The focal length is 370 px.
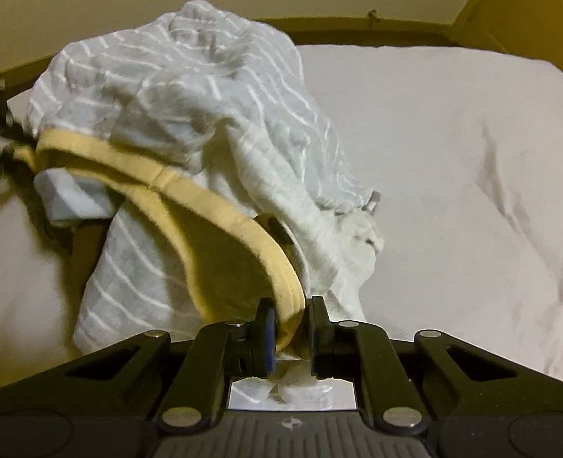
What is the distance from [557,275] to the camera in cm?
43.9

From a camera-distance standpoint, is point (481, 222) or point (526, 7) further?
point (526, 7)

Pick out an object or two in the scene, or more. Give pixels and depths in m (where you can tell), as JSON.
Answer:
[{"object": "bed", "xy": [520, 165], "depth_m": 0.521}, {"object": "dark headboard", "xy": [346, 28], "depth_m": 1.883}, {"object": "striped garment", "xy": [197, 85]}]

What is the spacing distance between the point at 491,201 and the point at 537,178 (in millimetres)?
159

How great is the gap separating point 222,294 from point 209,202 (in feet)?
0.130

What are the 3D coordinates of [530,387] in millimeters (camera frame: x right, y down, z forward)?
(50, 32, 57)

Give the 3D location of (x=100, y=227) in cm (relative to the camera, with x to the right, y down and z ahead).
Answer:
(-10.4, -0.1, 19.5)

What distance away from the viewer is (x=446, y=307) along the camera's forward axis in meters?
0.371

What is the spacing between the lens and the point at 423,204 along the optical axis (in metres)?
0.427

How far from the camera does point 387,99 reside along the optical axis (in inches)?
19.80

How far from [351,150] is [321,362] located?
0.370 metres

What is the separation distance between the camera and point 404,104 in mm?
510

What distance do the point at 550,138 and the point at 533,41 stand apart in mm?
1564

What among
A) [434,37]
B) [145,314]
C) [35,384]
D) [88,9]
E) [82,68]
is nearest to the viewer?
[35,384]

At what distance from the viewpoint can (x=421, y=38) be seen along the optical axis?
81.50 inches

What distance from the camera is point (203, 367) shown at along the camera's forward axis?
7.7cm

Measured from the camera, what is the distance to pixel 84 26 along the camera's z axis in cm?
112.9

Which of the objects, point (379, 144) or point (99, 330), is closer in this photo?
point (99, 330)
